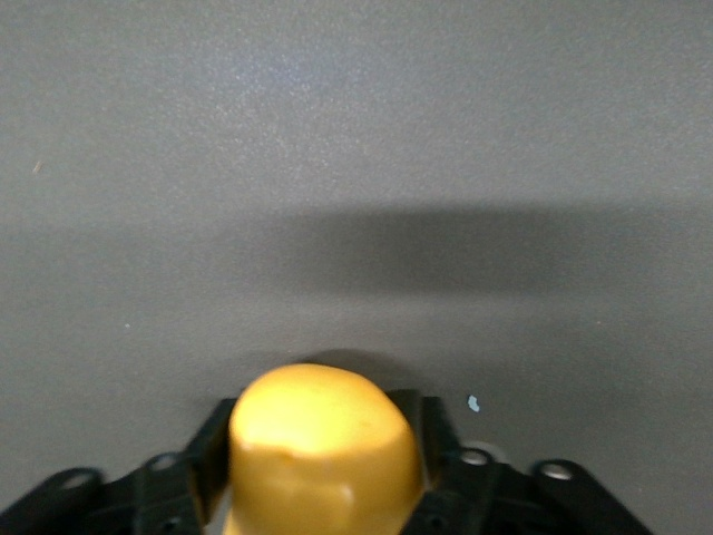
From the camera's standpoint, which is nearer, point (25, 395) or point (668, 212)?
point (668, 212)

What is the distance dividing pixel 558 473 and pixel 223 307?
114mm

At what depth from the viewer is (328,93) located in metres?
0.136

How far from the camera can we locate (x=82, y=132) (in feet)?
0.468

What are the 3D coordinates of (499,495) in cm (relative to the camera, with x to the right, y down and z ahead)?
(3.3, 5.3, 10.3)

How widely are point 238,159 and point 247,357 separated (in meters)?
0.069

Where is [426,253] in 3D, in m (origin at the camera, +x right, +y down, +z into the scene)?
(0.022, -0.006, 0.145)

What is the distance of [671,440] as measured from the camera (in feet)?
0.507

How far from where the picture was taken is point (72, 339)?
0.159 metres

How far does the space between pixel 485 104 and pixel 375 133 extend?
0.115ft

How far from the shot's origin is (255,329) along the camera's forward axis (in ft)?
0.506

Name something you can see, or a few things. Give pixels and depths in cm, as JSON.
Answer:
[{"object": "potato", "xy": [323, 446], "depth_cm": 11.6}]

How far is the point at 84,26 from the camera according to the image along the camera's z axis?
0.445ft

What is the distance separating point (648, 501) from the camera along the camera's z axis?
0.160 metres

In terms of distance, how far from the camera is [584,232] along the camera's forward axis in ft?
0.461

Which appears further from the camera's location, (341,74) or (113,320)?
(113,320)
